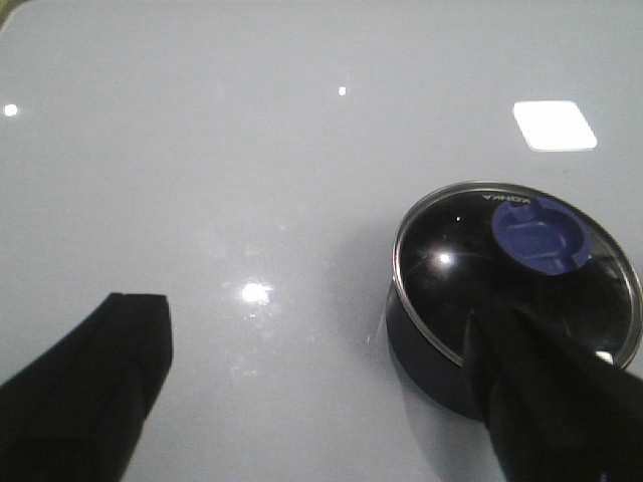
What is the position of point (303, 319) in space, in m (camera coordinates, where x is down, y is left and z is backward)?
(0.087, 0.016, -0.425)

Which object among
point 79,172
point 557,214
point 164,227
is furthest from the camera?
point 79,172

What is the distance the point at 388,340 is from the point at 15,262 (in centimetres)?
34.2

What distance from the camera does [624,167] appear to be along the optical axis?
557 mm

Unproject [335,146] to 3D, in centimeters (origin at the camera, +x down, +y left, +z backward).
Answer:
(-8.3, -1.5, -56.5)

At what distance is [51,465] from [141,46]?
69.9cm

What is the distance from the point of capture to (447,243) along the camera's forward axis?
37.7 cm

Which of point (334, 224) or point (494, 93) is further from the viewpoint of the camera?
point (494, 93)

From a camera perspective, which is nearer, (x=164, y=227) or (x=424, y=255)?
(x=424, y=255)

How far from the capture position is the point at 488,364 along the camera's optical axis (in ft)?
0.301

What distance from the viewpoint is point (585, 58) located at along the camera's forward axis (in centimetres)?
69.6

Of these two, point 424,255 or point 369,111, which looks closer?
point 424,255

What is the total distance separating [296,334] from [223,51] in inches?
17.06

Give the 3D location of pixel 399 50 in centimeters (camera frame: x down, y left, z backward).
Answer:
(-23.5, -10.8, -69.3)

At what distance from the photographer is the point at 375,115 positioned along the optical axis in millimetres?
602

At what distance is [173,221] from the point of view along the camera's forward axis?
488mm

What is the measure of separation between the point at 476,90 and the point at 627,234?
254mm

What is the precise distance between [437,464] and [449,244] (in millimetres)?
159

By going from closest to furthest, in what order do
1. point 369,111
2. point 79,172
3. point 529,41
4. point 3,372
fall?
point 3,372 < point 79,172 < point 369,111 < point 529,41

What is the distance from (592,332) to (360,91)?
405 mm

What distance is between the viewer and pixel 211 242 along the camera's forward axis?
1.556 feet

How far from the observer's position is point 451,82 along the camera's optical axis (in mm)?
648

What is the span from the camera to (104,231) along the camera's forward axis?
478 mm
